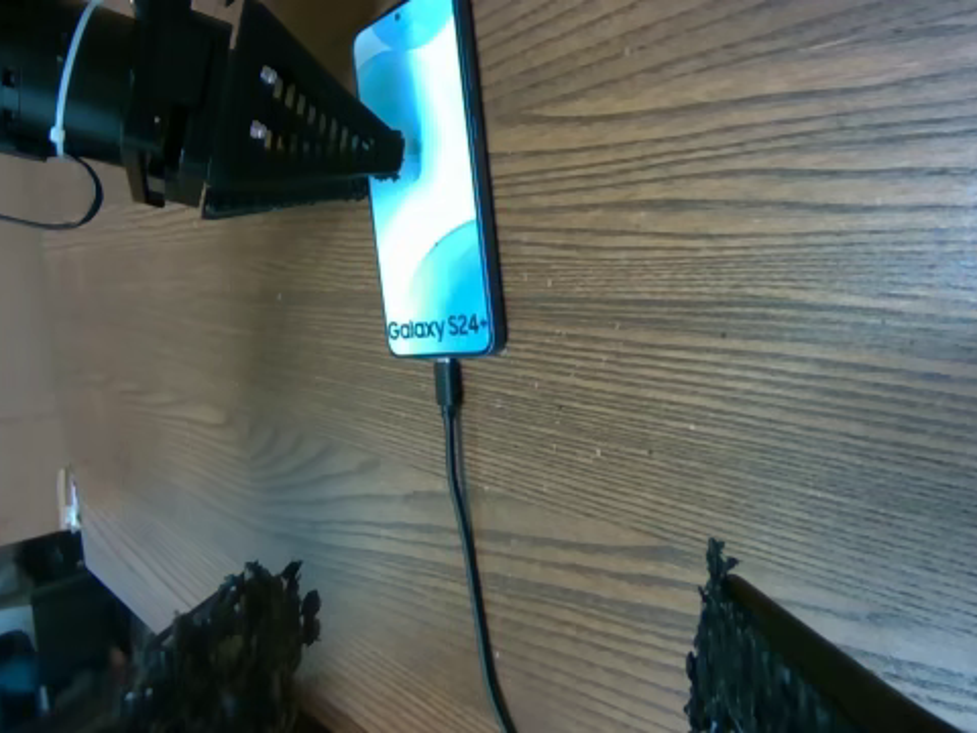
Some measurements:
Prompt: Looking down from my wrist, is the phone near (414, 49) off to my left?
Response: Yes

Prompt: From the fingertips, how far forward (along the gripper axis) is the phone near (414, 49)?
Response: 24.6 cm

